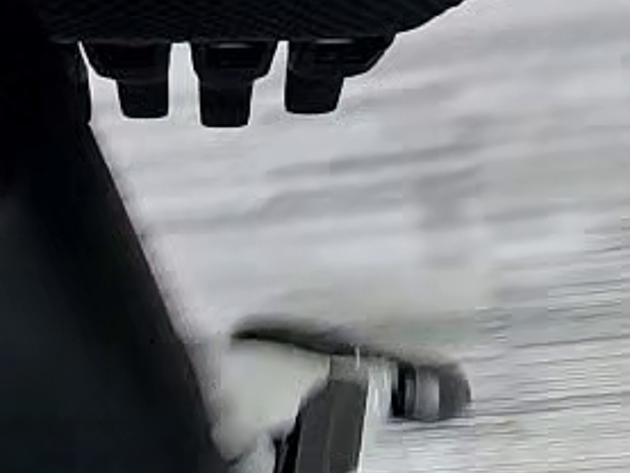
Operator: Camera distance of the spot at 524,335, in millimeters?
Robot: 663
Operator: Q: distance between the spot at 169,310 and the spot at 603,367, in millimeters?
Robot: 656
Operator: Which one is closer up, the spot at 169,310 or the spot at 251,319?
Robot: spot at 169,310
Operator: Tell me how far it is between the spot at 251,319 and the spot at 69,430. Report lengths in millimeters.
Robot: 572
